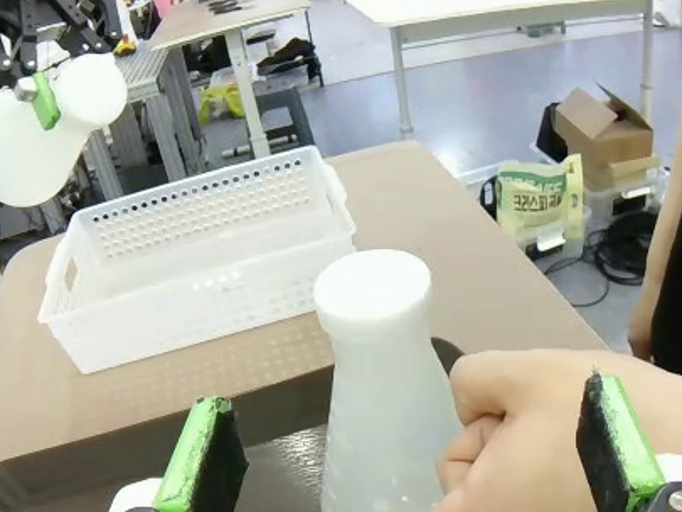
depth offset the spot at pixel (647, 96) relative to the spot at pixel (86, 112): 65 inches
Euclidean distance the spot at pixel (132, 164) to the flask at (383, 391): 105 inches
the flask at (383, 391) vs the spot at pixel (132, 164) nearer: the flask at (383, 391)
the spot at pixel (416, 105) depth value: 130 inches
distance camera to the spot at pixel (472, 270): 21 inches
the spot at pixel (625, 297) vs the spot at pixel (632, 480) closest: the spot at pixel (632, 480)
